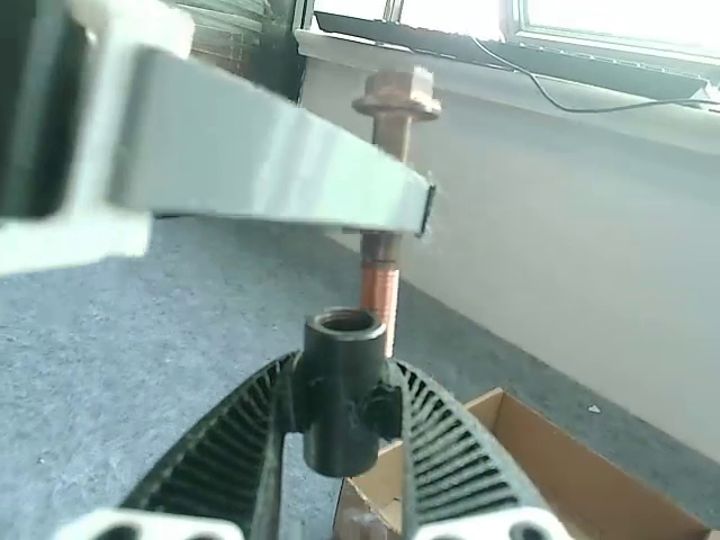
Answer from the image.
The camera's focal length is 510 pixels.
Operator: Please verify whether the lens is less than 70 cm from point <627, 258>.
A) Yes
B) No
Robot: A)
